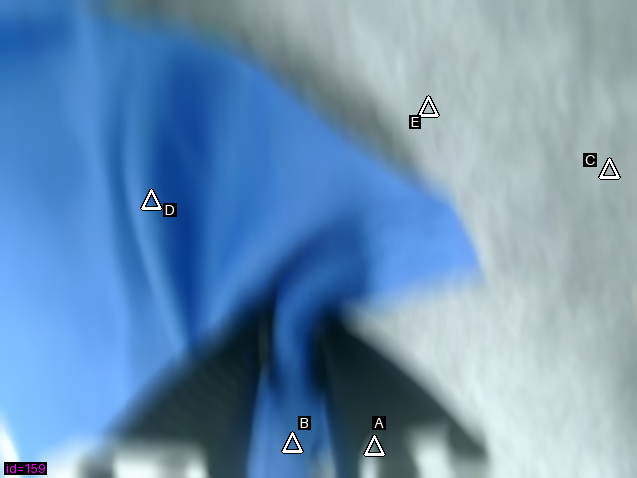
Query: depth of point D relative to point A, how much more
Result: 3.6 cm farther.
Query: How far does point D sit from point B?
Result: Around 8.4 cm, point to point.
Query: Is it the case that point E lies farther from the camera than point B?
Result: no
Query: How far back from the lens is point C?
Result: Close to 11.9 cm.
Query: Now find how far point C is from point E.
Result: About 5.2 cm apart.
